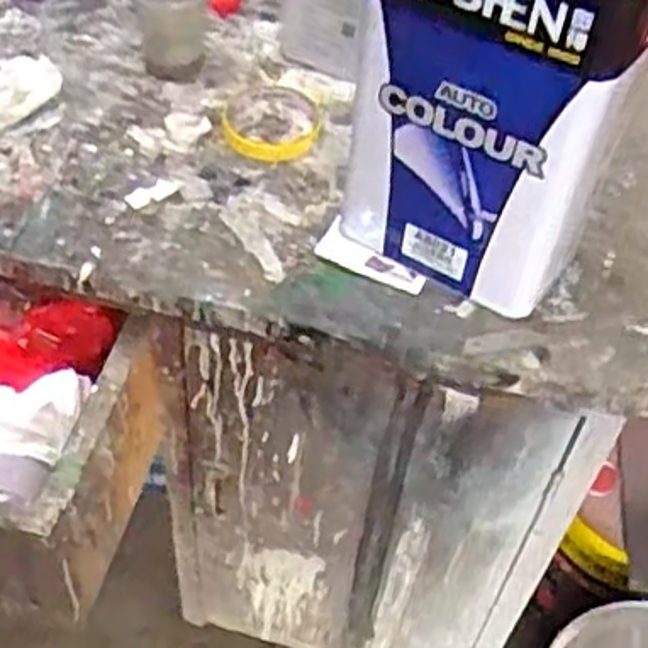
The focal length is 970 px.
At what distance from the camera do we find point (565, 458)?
784 mm

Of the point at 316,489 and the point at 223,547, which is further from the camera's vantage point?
the point at 223,547

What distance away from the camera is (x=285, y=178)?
0.811 m

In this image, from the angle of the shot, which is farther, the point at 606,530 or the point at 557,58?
the point at 606,530

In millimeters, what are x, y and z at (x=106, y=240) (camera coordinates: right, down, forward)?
(-171, -66, 756)

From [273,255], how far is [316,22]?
257 mm

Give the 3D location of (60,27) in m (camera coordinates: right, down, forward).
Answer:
(-0.244, -0.272, 0.907)

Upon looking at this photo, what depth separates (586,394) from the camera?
27.39 inches

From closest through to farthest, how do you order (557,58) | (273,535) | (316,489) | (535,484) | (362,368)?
(557,58) < (362,368) < (535,484) < (316,489) < (273,535)

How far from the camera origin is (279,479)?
36.46 inches

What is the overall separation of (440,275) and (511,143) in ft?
0.453

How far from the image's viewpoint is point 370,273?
0.761 meters

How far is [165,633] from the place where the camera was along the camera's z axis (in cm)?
143.0

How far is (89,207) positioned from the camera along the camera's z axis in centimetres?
77.8

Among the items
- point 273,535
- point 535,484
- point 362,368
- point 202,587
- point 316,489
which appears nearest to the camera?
point 362,368

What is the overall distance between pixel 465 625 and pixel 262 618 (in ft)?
0.858

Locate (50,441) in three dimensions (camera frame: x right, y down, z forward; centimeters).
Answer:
(-23.2, 9.9, 79.5)

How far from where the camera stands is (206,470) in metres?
0.929

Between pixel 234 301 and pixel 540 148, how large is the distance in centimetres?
24.7

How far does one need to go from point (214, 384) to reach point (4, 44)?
1.228 feet

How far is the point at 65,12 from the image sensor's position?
3.026 feet

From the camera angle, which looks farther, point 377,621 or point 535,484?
point 377,621

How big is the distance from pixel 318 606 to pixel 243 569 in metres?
0.097
